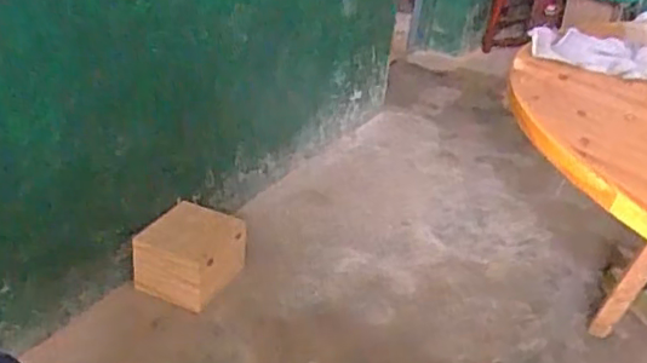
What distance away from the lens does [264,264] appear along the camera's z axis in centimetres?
176.0

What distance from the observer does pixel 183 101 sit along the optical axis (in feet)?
5.812

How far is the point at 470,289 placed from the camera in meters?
1.794

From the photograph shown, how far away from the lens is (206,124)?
1.840 meters

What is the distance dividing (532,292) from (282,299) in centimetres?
67.2

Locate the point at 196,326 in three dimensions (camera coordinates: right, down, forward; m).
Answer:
(-0.284, 0.325, 1.527)

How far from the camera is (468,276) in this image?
72.93 inches

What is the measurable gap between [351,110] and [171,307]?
1225mm

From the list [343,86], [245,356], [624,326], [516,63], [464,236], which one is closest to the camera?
[516,63]

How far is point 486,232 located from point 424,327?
56.2cm

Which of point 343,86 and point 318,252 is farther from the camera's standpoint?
point 343,86

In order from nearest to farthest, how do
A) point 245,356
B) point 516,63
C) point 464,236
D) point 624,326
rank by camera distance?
point 516,63
point 245,356
point 624,326
point 464,236

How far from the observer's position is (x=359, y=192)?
86.34 inches

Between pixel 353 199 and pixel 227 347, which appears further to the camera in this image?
pixel 353 199

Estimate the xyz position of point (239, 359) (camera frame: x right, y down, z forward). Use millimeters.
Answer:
(-180, 383, 1456)

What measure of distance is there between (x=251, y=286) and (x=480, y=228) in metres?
0.784

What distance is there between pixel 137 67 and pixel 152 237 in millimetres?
385

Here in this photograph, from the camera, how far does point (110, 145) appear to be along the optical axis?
1.465 metres

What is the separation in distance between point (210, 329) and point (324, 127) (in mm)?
1004

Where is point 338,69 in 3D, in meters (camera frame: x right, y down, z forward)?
(0.052, -0.384, 2.326)

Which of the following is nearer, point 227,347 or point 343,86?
point 227,347

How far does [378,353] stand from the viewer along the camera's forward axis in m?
1.503

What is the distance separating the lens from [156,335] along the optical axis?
1.490 m
